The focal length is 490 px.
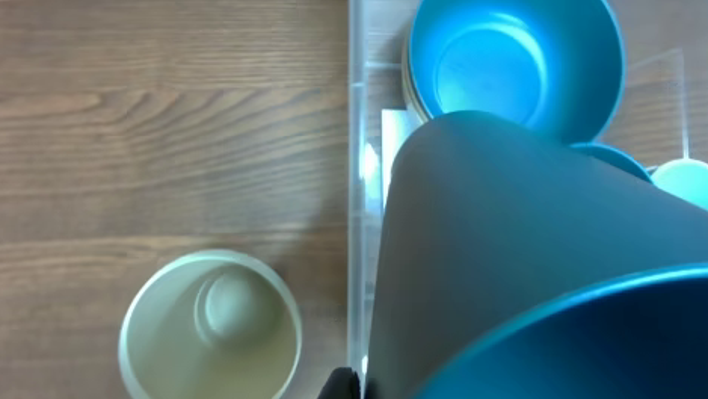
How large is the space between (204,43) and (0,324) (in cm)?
28.5

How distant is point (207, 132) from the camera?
43.1 centimetres

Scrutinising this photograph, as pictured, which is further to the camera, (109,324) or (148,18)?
(148,18)

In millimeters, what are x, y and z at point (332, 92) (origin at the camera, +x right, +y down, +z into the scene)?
(-19, -95, 444)

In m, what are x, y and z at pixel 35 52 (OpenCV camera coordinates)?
(-0.268, -0.124, 0.423)

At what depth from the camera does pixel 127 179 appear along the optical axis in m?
0.420

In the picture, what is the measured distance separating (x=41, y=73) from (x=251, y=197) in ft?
0.665

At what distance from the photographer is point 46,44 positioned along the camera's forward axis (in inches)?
16.71

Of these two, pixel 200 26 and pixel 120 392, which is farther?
pixel 200 26

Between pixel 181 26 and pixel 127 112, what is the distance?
0.089m

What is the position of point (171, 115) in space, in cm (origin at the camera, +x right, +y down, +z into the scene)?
(-15.7, -7.2, 42.9)

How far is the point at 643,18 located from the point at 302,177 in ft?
1.082

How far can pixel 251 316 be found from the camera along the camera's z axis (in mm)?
416

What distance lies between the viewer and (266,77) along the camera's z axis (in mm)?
441

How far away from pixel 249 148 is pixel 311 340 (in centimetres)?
17.5

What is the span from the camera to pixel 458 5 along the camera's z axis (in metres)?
0.396

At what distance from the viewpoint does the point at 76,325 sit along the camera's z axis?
0.403 m

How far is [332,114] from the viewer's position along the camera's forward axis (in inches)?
17.40

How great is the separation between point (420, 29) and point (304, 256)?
8.20 inches

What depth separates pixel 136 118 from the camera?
0.426 metres
